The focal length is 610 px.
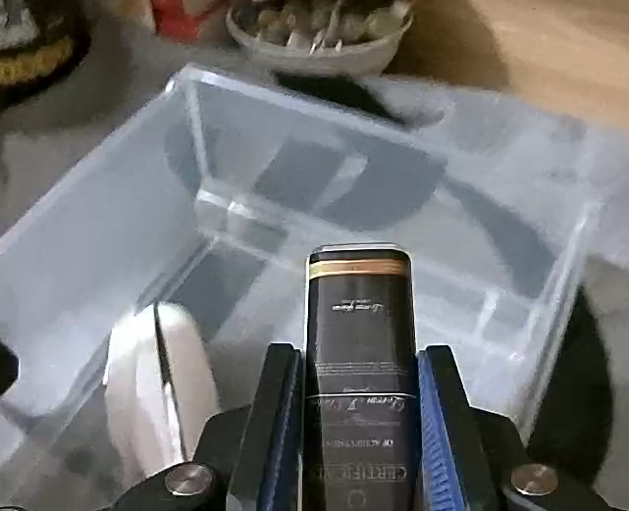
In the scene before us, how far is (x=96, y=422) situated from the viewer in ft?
0.69

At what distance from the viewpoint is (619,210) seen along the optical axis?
0.27 meters

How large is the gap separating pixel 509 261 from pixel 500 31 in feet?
0.67

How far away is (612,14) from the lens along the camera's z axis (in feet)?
1.00

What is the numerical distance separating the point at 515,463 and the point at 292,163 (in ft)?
0.55

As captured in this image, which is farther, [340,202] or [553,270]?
[340,202]

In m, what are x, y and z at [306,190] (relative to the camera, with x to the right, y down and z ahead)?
(-0.003, -0.026, 0.239)

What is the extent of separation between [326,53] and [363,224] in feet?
0.38

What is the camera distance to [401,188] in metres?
0.21

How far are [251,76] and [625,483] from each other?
0.26 m

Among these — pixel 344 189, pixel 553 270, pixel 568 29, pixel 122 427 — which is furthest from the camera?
pixel 568 29

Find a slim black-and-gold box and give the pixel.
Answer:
(360, 403)

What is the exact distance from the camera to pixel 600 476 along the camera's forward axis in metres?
0.19

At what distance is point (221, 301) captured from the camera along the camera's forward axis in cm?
24.7

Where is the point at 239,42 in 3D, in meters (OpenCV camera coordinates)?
(-0.043, -0.118, 0.323)

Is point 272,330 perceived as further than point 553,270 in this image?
Yes

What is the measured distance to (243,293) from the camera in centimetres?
24.9

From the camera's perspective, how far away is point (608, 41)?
0.32 m
